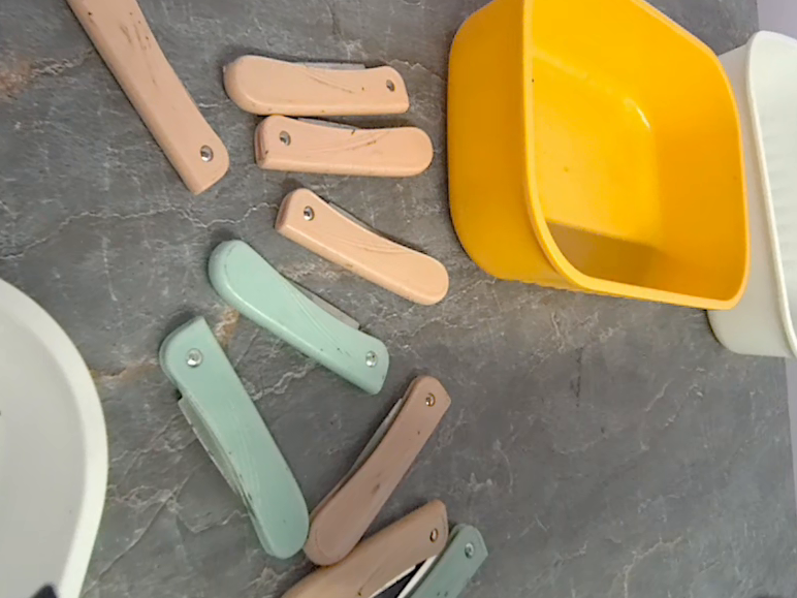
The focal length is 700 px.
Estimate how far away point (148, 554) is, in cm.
25.0
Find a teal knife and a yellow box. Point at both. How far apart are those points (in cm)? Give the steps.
Teal knife: at (215, 402), depth ≈ 26.4 cm
Yellow box: at (593, 122), depth ≈ 47.9 cm
Gap in the image plane ≈ 25.0 cm
Depth gap = 47.9 - 26.4 = 21.5 cm
Total distance = √(gap in the image plane² + depth gap²) = √(25.0² + 21.5²) = 33.0 cm
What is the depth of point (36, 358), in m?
0.18
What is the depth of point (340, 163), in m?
0.32
